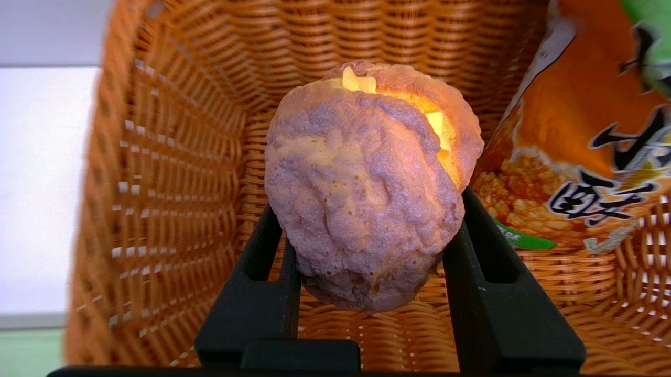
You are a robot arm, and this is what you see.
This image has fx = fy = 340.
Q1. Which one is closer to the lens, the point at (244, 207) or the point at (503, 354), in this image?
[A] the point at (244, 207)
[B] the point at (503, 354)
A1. B

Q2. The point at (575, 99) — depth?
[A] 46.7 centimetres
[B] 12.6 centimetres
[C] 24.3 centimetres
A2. B

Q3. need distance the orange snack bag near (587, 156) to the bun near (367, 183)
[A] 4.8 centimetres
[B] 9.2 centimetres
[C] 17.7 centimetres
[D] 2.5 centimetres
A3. B

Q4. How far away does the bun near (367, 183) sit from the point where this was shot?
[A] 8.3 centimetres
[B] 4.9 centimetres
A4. A

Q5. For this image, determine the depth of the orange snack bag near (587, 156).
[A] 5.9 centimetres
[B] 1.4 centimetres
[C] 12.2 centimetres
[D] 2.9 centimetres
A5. C

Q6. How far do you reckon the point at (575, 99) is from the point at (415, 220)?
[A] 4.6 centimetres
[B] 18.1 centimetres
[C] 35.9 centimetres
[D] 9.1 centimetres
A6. D

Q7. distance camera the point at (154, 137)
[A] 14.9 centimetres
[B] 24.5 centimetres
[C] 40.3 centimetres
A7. A

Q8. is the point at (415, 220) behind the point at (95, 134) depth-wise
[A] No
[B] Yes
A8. A

